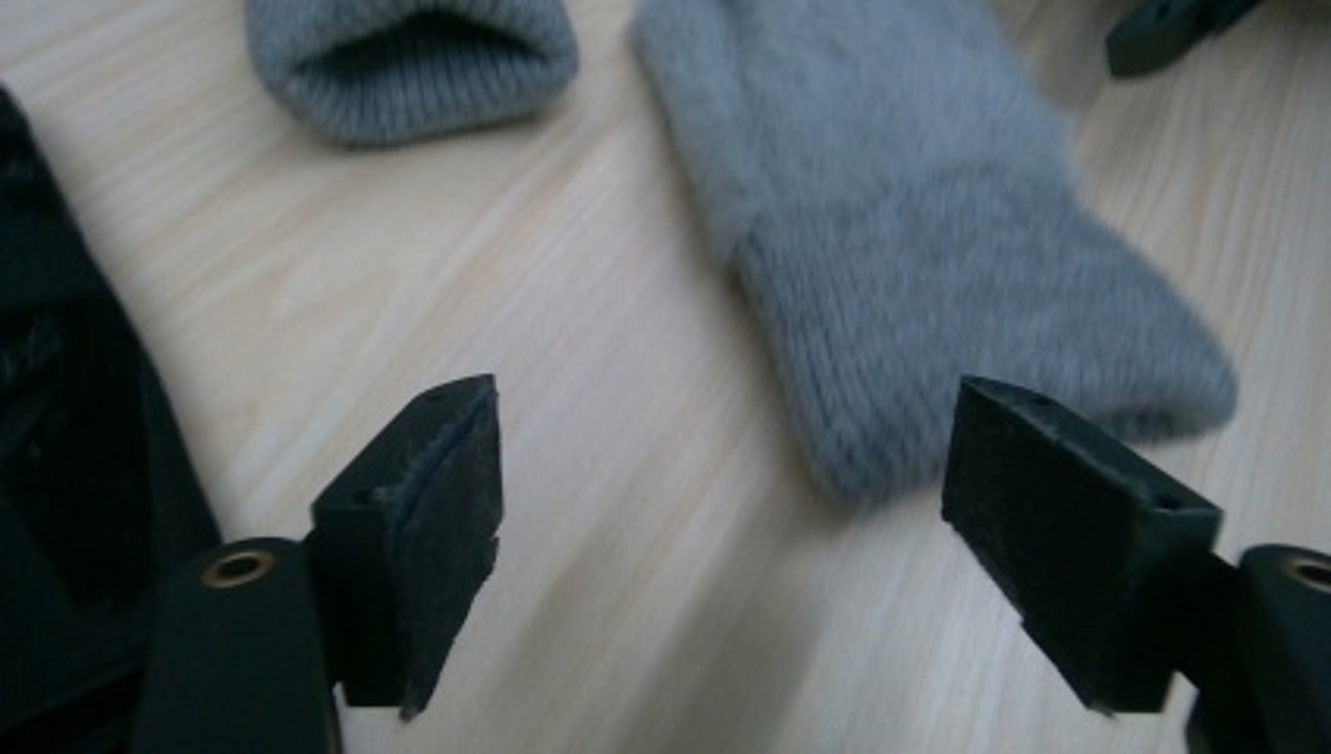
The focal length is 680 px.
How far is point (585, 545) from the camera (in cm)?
13.3
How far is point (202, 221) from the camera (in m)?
0.16
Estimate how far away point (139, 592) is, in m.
0.11
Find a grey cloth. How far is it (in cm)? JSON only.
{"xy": [393, 70], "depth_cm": 16.9}
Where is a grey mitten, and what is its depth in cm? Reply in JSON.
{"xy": [867, 130], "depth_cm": 16.5}
